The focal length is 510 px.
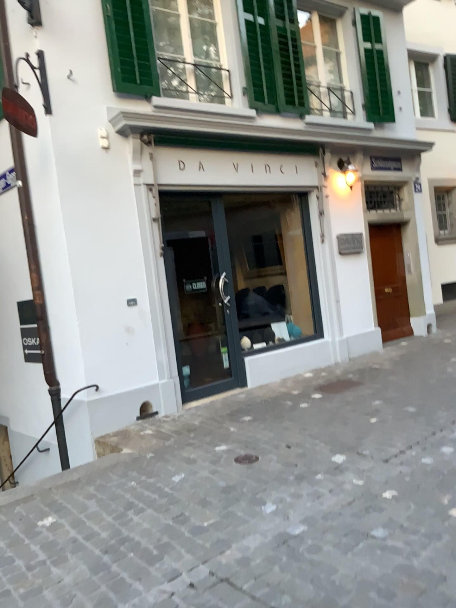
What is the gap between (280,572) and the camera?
2.38 m

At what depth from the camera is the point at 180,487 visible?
136 inches

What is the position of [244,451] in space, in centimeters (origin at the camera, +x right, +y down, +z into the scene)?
(14, 121, 400)

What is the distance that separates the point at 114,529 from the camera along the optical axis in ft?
9.75

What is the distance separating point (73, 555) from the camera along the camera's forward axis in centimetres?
274

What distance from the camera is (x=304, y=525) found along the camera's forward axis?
2789mm

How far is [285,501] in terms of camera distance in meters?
3.10

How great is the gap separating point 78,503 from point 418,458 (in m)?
2.30

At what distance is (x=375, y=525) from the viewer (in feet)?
8.77

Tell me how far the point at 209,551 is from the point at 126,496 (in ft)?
3.07

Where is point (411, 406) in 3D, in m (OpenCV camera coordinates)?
(1.66, 0.98, 4.58)

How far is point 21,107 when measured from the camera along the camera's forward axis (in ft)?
13.7

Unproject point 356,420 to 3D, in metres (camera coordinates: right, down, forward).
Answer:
(1.13, 1.07, 4.42)

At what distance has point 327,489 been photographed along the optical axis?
3.19 meters
